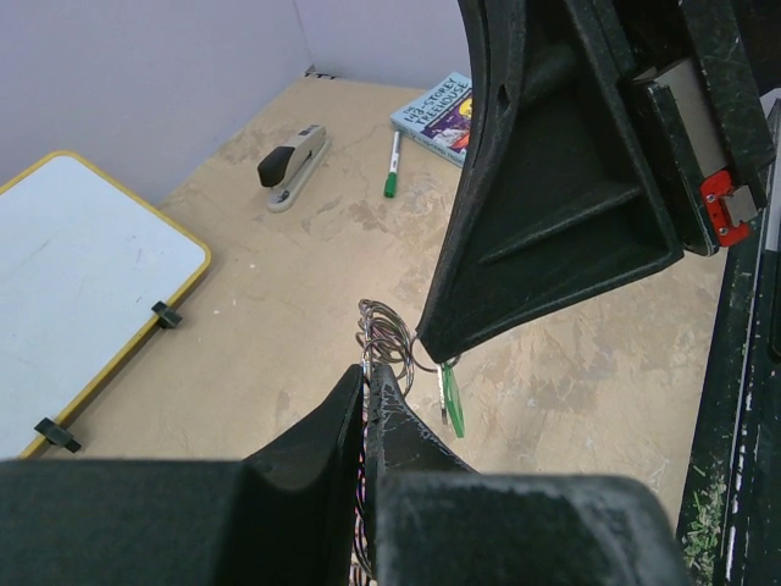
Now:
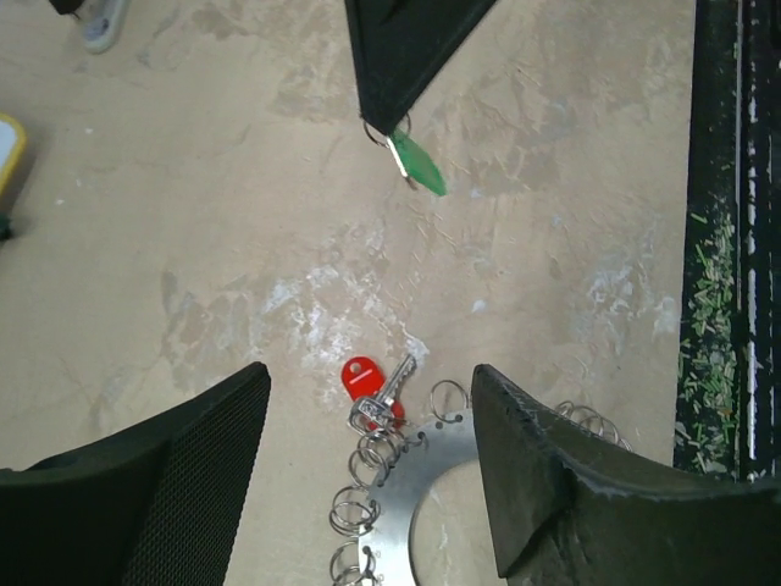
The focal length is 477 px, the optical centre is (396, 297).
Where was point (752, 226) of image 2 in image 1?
[737, 491]
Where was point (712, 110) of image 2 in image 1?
[719, 391]
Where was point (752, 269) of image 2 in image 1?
[733, 525]
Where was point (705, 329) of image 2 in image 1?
[693, 564]
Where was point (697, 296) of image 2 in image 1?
[689, 534]
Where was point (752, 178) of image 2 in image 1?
[742, 453]
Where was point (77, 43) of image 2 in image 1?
[262, 201]
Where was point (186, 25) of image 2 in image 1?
[343, 211]
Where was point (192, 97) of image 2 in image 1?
[335, 264]
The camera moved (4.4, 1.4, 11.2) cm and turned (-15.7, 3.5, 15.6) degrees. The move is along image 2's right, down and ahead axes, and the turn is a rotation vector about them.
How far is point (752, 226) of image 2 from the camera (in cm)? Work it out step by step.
In image 1: (737, 491)
Lens distortion: small
With the camera's turn undone = (737, 491) rotated by (15.7, -3.5, -15.6) degrees = (701, 263)
Parallax in x = 701 - 752 = -51 px
Pixels from centre = 701 - 396 = 305 px
Depth = (focal length * move right - pixels from centre * move ahead) / parallax = (477 * 4.4 - 305 * 11.2) / (-51) = (2098.8 - 3416) / (-51) = -1317.2 / (-51) = 25.8 cm
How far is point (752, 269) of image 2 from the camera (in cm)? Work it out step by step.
In image 1: (733, 525)
Lens distortion: small
With the camera's turn undone = (733, 525) rotated by (15.7, -3.5, -15.6) degrees = (700, 293)
Parallax in x = 700 - 752 = -52 px
Pixels from centre = 700 - 396 = 304 px
Depth = (focal length * move right - pixels from centre * move ahead) / parallax = (477 * 4.4 - 304 * 11.2) / (-52) = (2098.8 - 3404.8) / (-52) = -1306 / (-52) = 25.1 cm
